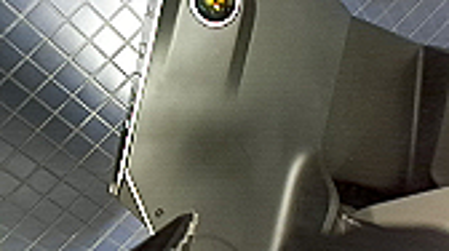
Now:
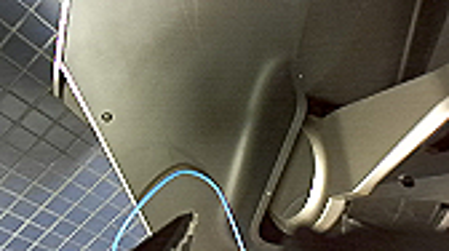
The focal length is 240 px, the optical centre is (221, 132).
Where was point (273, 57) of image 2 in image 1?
[302, 154]
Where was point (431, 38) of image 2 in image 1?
[435, 127]
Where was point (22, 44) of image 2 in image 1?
[64, 124]
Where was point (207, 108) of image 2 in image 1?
[245, 201]
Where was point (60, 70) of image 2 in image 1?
[123, 177]
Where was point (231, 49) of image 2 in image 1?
[266, 149]
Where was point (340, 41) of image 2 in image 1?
[356, 132]
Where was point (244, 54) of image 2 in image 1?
[277, 153]
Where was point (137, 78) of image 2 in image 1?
[187, 178]
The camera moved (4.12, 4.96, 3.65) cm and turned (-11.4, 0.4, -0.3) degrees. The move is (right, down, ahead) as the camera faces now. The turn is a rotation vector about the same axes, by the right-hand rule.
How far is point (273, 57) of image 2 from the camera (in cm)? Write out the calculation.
Match in image 1: (302, 154)
Lens distortion: small
Corrected for the turn = (302, 154) rotated by (11.4, -0.4, 0.3) degrees = (300, 107)
Shift in y = 107 − 57 = 50 px
Pixels from centre = 107 − 132 = -25 px
Depth = (focal length × move down − pixels from centre × move ahead) ÷ shift = (240 × 4.96 − (-25) × 3.65) ÷ 50 = (1190.4 − (-91.25)) ÷ 50 = 1281.65 ÷ 50 = 25.6 cm
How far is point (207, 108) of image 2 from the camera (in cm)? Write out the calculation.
Match in image 1: (245, 201)
Lens distortion: small
Corrected for the turn = (245, 201) rotated by (11.4, -0.4, 0.3) degrees = (242, 152)
Shift in y = 152 − 108 = 44 px
Pixels from centre = 152 − 132 = 20 px
Depth = (focal length × move down − pixels from centre × move ahead) ÷ shift = (240 × 4.96 − 20 × 3.65) ÷ 44 = (1190.4 − 73) ÷ 44 = 1117.4 ÷ 44 = 25.4 cm
